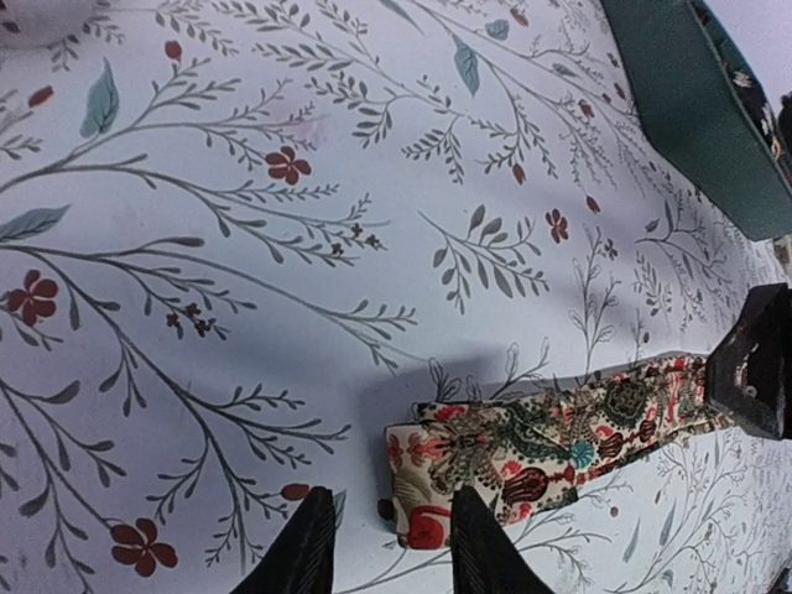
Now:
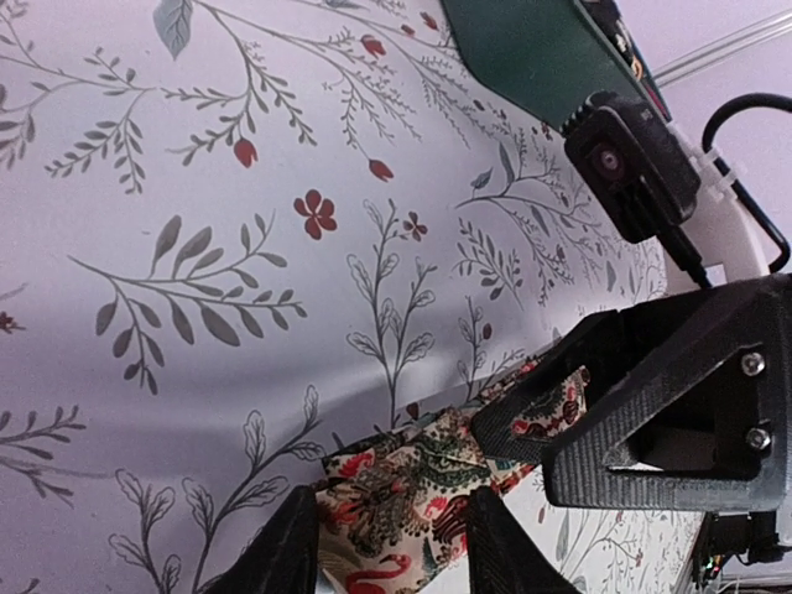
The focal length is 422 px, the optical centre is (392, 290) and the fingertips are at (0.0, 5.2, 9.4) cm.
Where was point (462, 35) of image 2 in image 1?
[643, 106]
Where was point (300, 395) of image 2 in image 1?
[539, 341]
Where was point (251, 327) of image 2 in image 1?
[519, 288]
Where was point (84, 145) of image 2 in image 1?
[425, 142]
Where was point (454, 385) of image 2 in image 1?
[622, 367]
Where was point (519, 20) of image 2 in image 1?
[689, 102]
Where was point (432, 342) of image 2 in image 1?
[614, 332]
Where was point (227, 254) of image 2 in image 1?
[509, 237]
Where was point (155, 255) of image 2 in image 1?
[470, 226]
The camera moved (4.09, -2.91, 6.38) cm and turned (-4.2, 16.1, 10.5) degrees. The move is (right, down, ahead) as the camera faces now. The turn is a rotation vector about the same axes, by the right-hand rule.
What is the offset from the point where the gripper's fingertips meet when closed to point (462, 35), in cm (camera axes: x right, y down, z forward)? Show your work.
Same point in image 1: (643, 106)
Lens distortion: too large to triangulate
Estimated depth ≈ 23.1 cm
Right of the camera ≈ 4.4 cm
Down from the camera ≈ -16.1 cm
From the fingertips = (right, down, depth) − fingertips = (4.4, -16.1, 23.1) − (0.0, 5.2, 9.4) = (4.4, -21.3, 13.7) cm
Between the fingers? no
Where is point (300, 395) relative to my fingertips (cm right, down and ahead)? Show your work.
Same point in image 1: (539, 341)
Lens distortion: too large to triangulate
Estimated depth ≈ 11.7 cm
Right of the camera ≈ -2.7 cm
Down from the camera ≈ 3.0 cm
From the fingertips = (right, down, depth) − fingertips = (-2.7, 3.0, 11.7) − (0.0, 5.2, 9.4) = (-2.7, -2.2, 2.3) cm
Between the fingers? no
